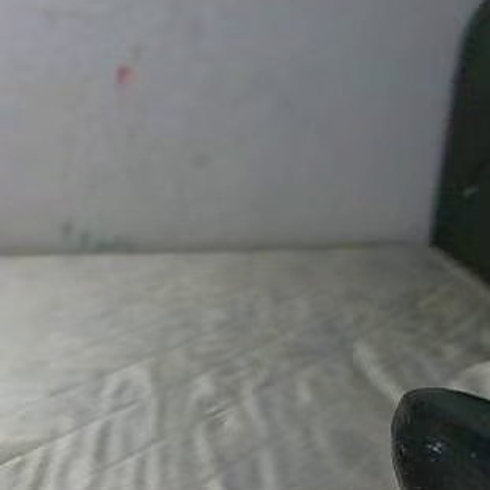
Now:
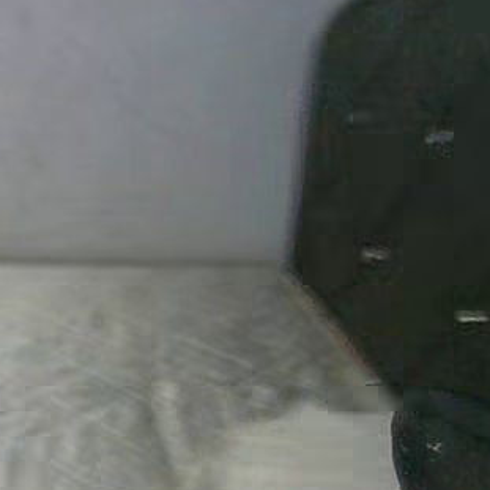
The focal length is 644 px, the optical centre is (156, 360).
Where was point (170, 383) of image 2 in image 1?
[367, 344]
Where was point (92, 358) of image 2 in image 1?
[287, 326]
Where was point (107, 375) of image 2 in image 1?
[308, 339]
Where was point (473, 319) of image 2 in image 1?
out of view
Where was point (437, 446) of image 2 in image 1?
on the gripper
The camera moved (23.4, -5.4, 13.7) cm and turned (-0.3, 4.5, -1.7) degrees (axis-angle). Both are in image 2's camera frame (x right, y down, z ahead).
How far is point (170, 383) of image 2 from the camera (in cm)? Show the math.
Match in image 1: (367, 344)
Lens distortion: small
With the camera's turn undone = (367, 344) rotated by (0.3, -4.5, 1.7) degrees = (313, 346)
Disparity in x = 313 - 170 = 143 px
Pixels from centre = 313 - 156 = 157 px
Depth = (focal length × move right - pixels from centre × move ahead) / disparity = (644 × 23.4 - 157 × 13.7) / 143 = (15069.6 - 2150.9) / 143 = 12918.7 / 143 = 90.3 cm
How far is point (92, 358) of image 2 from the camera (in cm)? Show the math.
Match in image 1: (287, 326)
Lens distortion: small
With the camera's turn undone = (287, 326) rotated by (0.3, -4.5, 1.7) degrees = (236, 326)
Disparity in x = 236 - 92 = 144 px
Pixels from centre = 236 - 156 = 80 px
Depth = (focal length × move right - pixels from centre × move ahead) / disparity = (644 × 23.4 - 80 × 13.7) / 144 = (15069.6 - 1096) / 144 = 13973.6 / 144 = 97.0 cm
